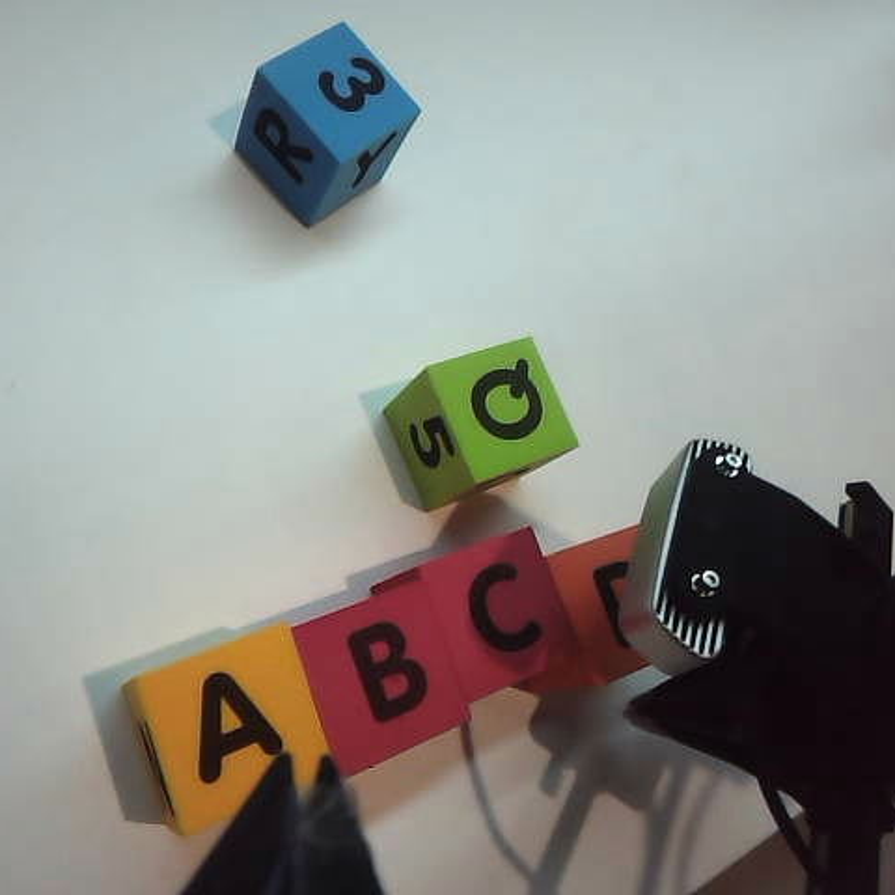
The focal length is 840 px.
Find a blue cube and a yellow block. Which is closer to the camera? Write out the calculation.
Blue cube: at (329, 116), depth ≈ 34.3 cm
Yellow block: at (230, 707), depth ≈ 26.4 cm
Comparison: 26.4 < 34.3
Answer: yellow block
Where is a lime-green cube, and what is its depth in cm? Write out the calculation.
Position in the image: (478, 418)
Opposite edges: (402, 451), (553, 387)
Span in the image = √((553 - 402)² + (451 - 387)²) = 164 px
Real span ≈ 6.8 cm
Distance = focal length · real span / span in the image = 840 · 6.8 / 164 = 34.8 cm
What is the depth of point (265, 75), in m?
0.34
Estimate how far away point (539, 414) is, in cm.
33.8
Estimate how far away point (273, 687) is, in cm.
27.0
